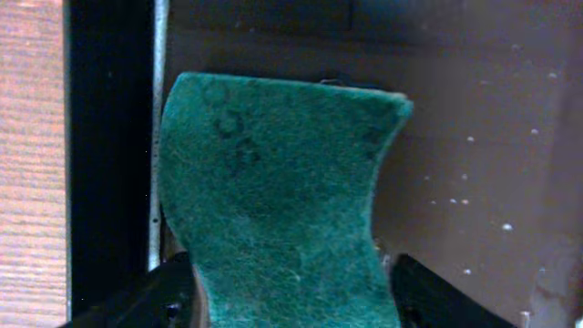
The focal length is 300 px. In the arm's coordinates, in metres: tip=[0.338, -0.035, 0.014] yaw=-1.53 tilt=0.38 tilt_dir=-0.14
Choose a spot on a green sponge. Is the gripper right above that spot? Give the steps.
Green sponge: pixel (272, 200)
Where the gripper would land: (290, 269)
Error right in the picture: about -0.006 m
Error up in the picture: about 0.023 m
Picture right, in the arm's axes = (cos(yaw), sin(yaw)) = (cos(-1.53), sin(-1.53)) = (0.041, -0.999)
Picture up, in the arm's axes = (-sin(yaw), cos(yaw)) = (0.999, 0.041)
Move = error right * picture right + error up * picture up = -0.006 * (0.041, -0.999) + 0.023 * (0.999, 0.041) = (0.023, 0.007) m
Goal = tip + move = (0.338, -0.035) + (0.023, 0.007) = (0.361, -0.028) m
Length of the move = sqrt(0.023^2 + 0.007^2) = 0.024 m
Lined up (within 0.02 m)? 0.024 >= 0.02, so no
